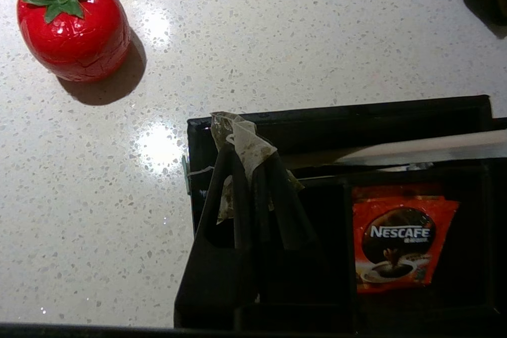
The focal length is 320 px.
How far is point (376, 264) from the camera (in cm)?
20.3
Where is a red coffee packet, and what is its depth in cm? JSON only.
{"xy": [400, 223], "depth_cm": 19.5}
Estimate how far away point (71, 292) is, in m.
0.239
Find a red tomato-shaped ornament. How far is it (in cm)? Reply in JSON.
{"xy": [72, 21], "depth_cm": 21.3}
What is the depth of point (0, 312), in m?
0.237
